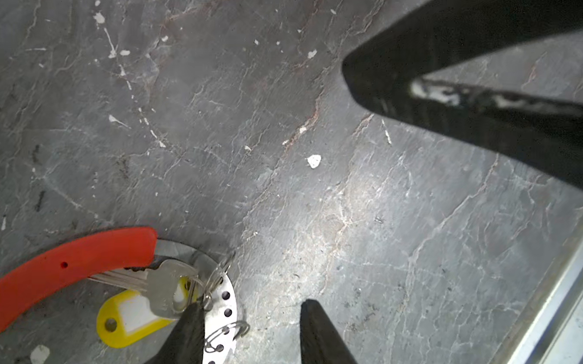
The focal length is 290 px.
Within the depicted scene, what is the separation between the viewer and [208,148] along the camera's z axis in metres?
0.146

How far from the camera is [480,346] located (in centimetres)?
19.2

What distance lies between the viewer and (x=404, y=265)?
178 millimetres

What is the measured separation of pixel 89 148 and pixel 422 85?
14.3 centimetres

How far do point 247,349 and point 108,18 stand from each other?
174 mm

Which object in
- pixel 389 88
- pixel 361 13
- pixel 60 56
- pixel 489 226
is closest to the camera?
pixel 389 88

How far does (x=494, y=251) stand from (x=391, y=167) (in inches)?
3.13

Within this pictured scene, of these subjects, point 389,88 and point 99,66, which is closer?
point 389,88

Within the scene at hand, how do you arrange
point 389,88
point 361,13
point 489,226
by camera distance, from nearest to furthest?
1. point 389,88
2. point 361,13
3. point 489,226

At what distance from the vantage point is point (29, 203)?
0.408 feet

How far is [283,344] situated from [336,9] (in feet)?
0.570

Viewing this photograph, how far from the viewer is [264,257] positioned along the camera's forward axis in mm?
156

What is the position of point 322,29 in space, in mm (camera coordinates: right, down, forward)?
(17, -81, 161)

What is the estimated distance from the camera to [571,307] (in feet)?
0.686

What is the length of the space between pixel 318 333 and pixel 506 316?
16.5 centimetres

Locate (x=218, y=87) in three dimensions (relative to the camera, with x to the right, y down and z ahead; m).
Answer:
(-0.039, -0.047, 0.147)

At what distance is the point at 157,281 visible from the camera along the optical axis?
139mm

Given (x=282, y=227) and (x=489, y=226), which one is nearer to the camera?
(x=282, y=227)

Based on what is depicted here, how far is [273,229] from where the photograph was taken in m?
0.157

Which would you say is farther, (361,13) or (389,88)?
(361,13)

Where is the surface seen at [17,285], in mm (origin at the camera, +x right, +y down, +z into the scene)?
(-123, 43, 118)

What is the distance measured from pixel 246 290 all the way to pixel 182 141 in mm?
79

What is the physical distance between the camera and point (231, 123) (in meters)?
0.149
